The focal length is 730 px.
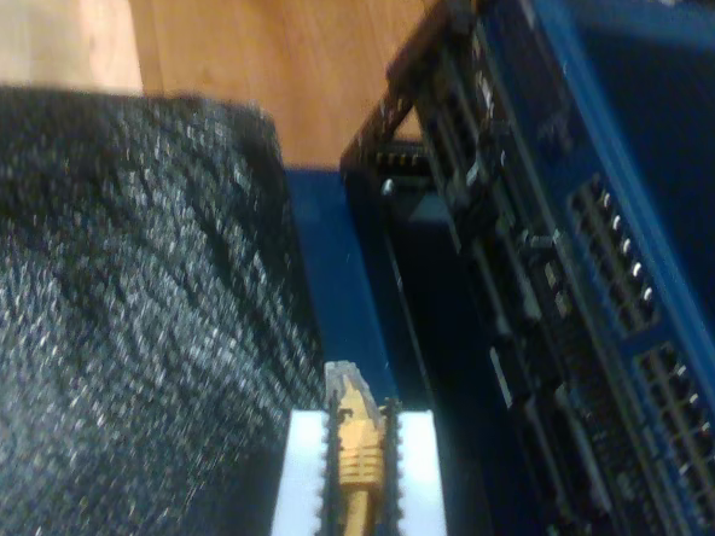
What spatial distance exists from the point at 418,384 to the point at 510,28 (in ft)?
0.88

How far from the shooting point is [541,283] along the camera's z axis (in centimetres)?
42.9

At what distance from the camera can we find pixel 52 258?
0.47 meters

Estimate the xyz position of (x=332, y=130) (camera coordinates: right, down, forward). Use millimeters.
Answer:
(-49, -269, 1447)

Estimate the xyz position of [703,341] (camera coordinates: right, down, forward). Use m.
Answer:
(0.170, 0.036, 0.362)

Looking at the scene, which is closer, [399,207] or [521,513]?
[521,513]

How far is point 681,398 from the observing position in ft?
1.19

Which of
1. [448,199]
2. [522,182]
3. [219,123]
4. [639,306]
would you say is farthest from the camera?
[219,123]

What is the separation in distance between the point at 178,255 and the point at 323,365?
0.13m

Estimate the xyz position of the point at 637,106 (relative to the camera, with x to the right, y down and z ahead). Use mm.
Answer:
(165, -95, 436)

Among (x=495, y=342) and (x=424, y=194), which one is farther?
(x=424, y=194)

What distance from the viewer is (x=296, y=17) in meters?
1.53

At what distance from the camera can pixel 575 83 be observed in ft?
1.37

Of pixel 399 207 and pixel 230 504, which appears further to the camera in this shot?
pixel 399 207

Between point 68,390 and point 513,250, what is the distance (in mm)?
279

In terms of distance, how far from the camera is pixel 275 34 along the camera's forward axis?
58.22 inches

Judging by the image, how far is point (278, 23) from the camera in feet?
4.91

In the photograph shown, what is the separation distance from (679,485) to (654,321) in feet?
0.27

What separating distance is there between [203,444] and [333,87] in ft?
3.75

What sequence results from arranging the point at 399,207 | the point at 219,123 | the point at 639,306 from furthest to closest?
the point at 399,207 → the point at 219,123 → the point at 639,306

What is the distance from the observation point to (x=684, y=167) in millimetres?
433

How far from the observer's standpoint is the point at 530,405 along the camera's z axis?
439 millimetres

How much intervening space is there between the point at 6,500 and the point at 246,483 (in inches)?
5.35
